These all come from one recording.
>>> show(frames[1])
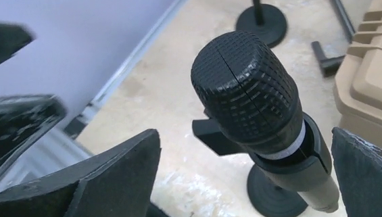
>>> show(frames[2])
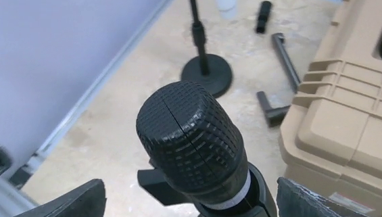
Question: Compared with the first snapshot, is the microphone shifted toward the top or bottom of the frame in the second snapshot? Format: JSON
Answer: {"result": "bottom"}

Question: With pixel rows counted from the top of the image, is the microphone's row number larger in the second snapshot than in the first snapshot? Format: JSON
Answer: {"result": "yes"}

